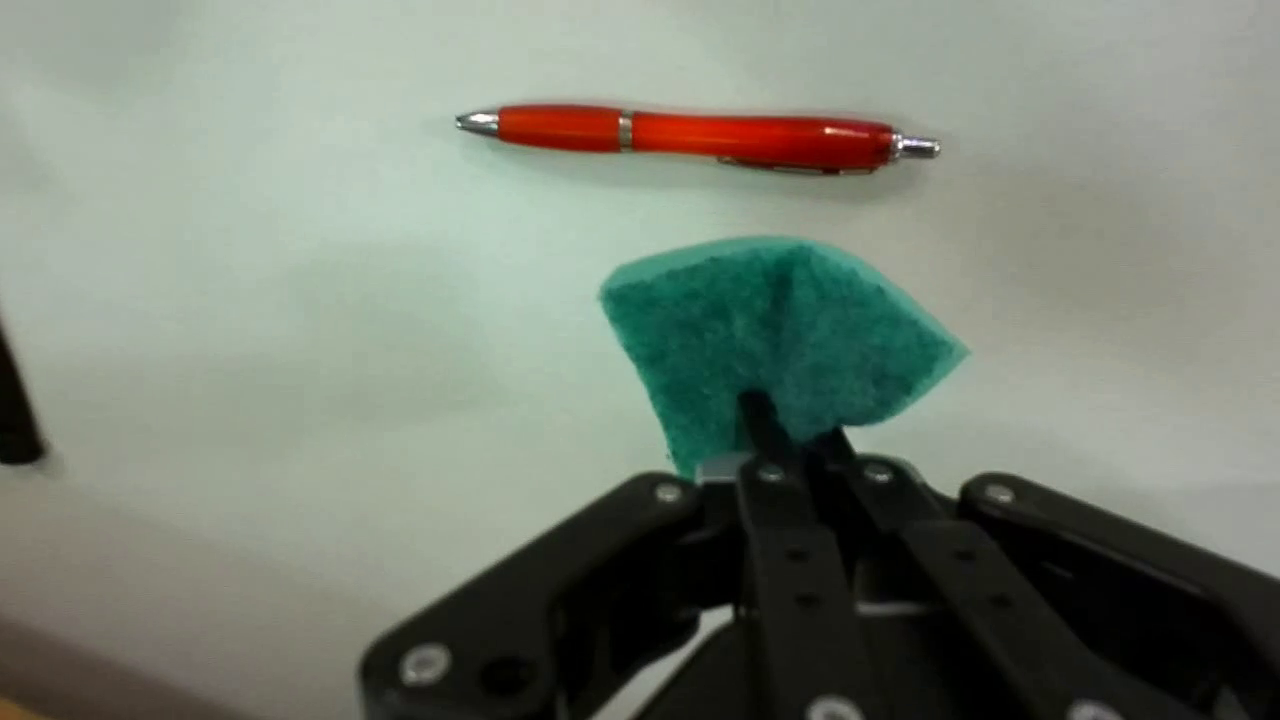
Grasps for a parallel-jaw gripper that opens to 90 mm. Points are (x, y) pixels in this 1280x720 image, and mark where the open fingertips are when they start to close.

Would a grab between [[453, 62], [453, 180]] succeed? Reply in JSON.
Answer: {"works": false, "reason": "off_balance"}

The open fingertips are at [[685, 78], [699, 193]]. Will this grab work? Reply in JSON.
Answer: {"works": true}

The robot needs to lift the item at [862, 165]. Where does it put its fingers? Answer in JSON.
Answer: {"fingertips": [[682, 196], [690, 71]]}

